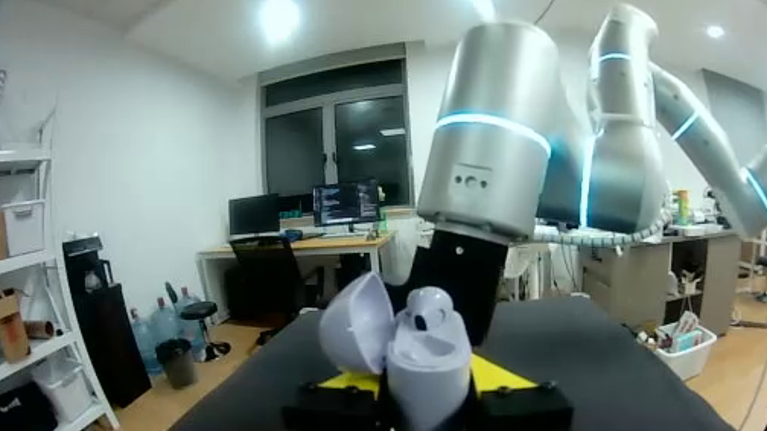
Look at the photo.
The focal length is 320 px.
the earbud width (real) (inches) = 0.6
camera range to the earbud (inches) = 3.9
